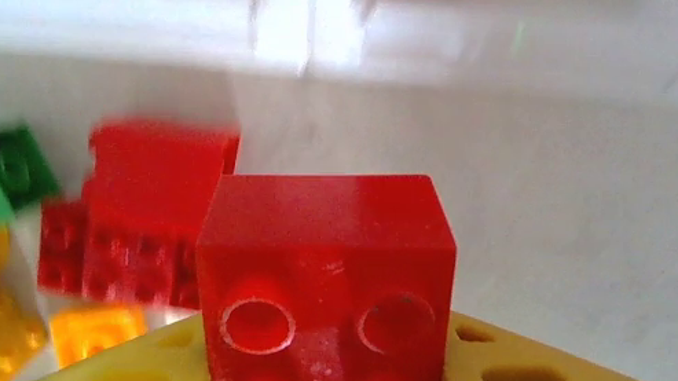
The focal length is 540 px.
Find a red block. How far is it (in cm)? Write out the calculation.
Location: (327, 271)
Edge pixels: (204, 321), (446, 321)
Span in the image = 446 - 204 = 242 px
True span ~ 3.1 cm
Depth = focal length * true span / span in the image = 540 * 3.1 / 242 = 6.9 cm
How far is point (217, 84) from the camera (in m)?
0.19
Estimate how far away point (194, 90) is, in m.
0.19
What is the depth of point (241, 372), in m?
0.07
